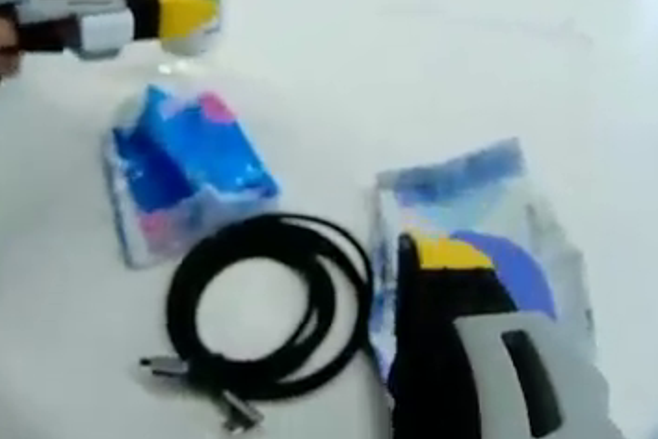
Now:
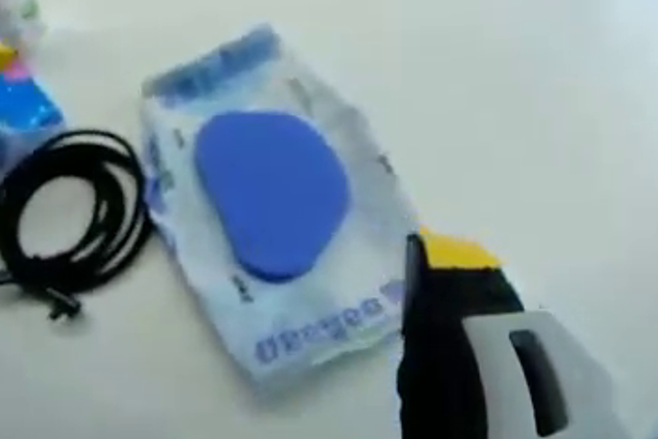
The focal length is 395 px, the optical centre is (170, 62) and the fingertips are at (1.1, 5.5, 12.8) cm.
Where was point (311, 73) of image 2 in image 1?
[546, 202]
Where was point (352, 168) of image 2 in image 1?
[564, 318]
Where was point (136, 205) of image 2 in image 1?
[353, 318]
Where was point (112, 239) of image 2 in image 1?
[312, 348]
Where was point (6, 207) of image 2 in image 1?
[188, 278]
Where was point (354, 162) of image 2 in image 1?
[567, 312]
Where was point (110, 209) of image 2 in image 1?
[320, 315]
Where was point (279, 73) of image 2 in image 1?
[518, 195]
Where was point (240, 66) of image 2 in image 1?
[483, 177]
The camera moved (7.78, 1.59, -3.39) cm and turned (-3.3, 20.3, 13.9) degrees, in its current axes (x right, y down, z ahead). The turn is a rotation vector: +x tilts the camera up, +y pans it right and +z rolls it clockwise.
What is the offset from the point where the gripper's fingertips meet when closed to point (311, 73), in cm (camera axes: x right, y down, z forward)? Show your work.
Match in image 1: (546, 202)
Lens distortion: too large to triangulate
Depth ≈ 24.5 cm
Right of the camera ≈ 9.2 cm
Down from the camera ≈ 0.7 cm
Offset = (right, down, depth) - fingertips = (9.2, 0.7, 24.5) - (1.1, 5.5, 12.8) = (8.1, -4.8, 11.7) cm
Between the fingers? no
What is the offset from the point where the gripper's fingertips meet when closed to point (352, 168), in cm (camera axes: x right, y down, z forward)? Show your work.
Match in image 1: (564, 318)
Lens distortion: too large to triangulate
Depth ≈ 19.1 cm
Right of the camera ≈ 9.8 cm
Down from the camera ≈ 5.7 cm
Offset = (right, down, depth) - fingertips = (9.8, 5.7, 19.1) - (1.1, 5.5, 12.8) = (8.7, 0.2, 6.3) cm
Between the fingers? no
